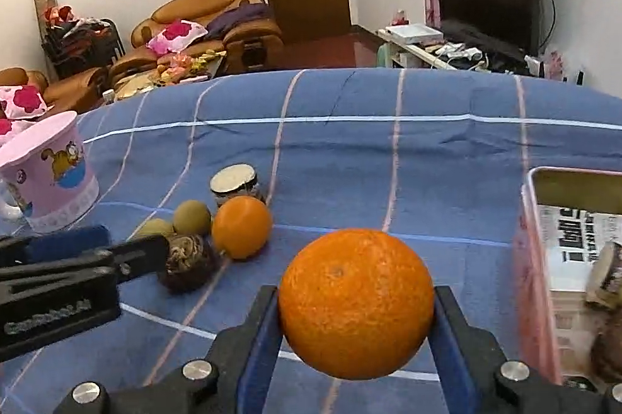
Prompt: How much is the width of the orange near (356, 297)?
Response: 4.2 cm

